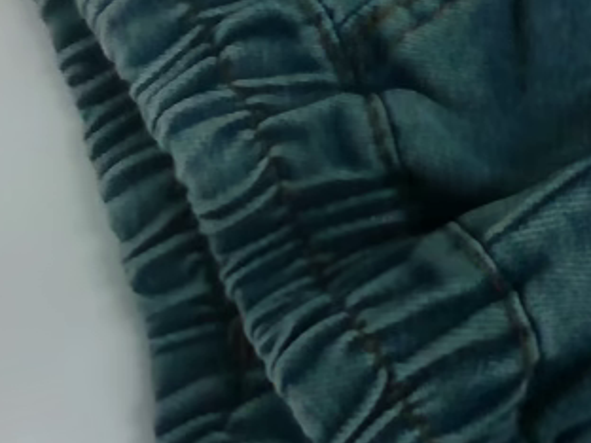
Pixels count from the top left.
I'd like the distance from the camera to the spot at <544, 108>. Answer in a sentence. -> The distance between the lens and the spot at <544, 108> is 24.8cm.
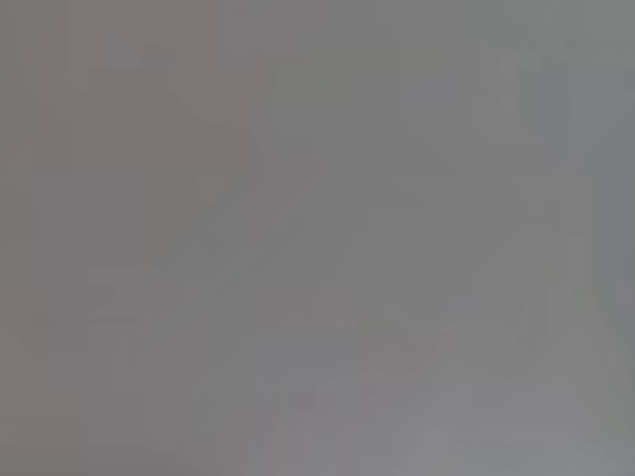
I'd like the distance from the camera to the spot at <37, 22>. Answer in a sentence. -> The distance between the lens and the spot at <37, 22> is 40.8cm.
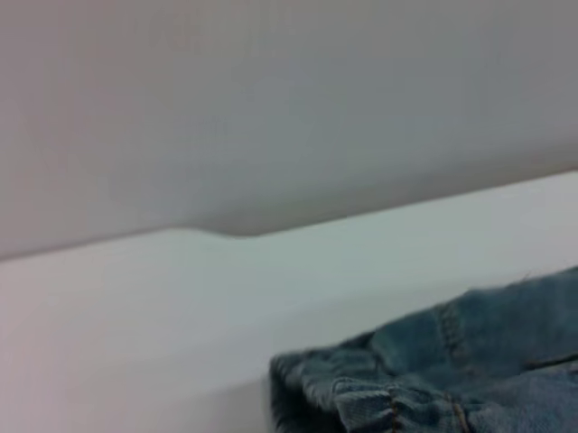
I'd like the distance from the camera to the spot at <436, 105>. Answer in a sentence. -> The distance between the lens and the spot at <436, 105> is 39.8cm.
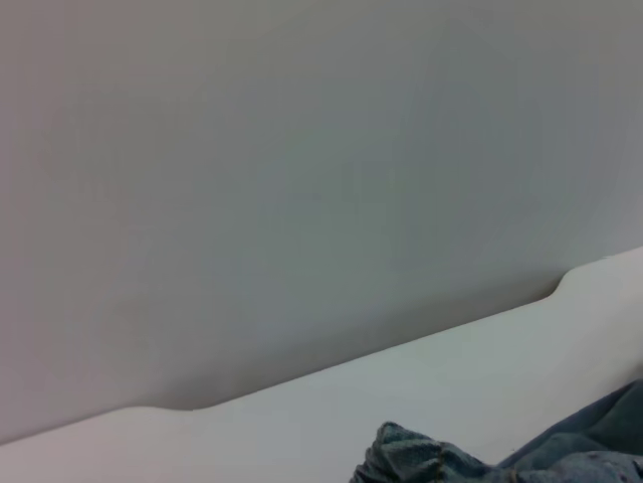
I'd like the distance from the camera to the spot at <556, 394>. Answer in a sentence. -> The distance between the lens and the spot at <556, 394> is 44.0cm.
